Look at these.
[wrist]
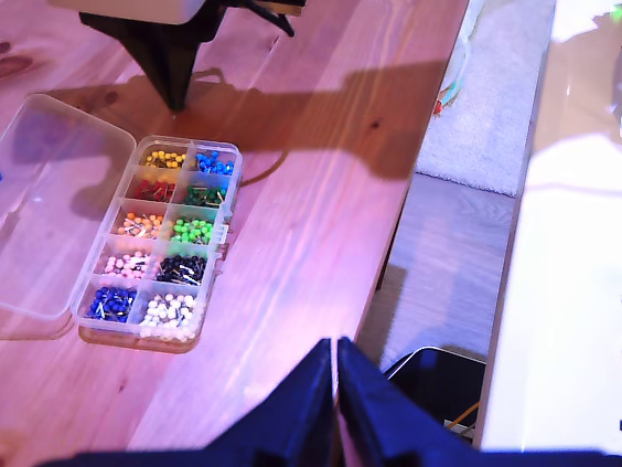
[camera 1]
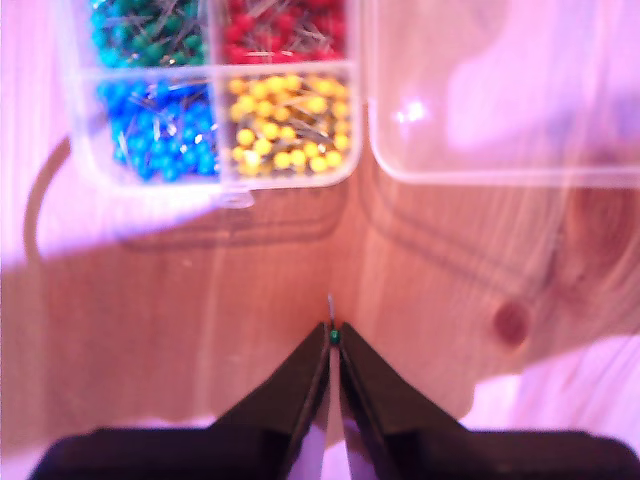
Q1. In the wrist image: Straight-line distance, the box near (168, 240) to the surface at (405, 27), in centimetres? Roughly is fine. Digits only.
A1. 27

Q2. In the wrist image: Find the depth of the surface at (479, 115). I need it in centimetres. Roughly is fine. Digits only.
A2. 144

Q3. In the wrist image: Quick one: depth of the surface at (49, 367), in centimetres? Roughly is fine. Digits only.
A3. 26

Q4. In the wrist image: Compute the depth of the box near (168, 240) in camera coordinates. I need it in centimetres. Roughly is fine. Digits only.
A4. 29

